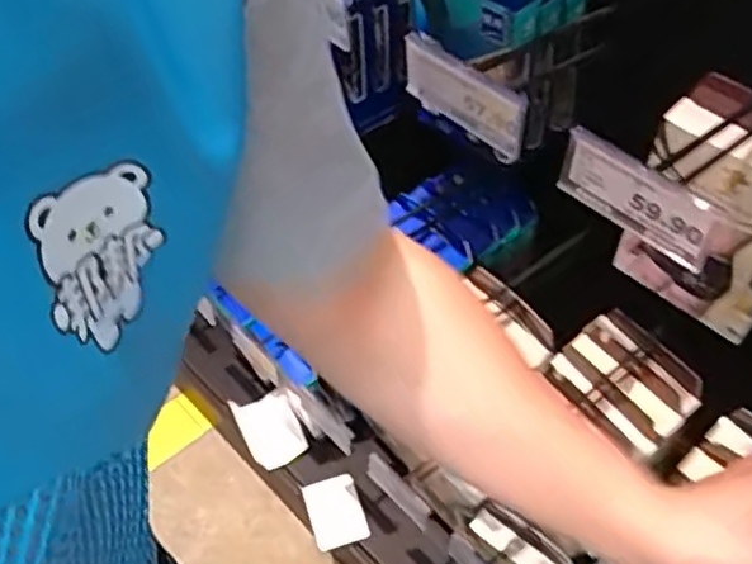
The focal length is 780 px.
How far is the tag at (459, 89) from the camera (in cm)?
52.0
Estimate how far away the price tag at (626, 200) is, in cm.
46.0
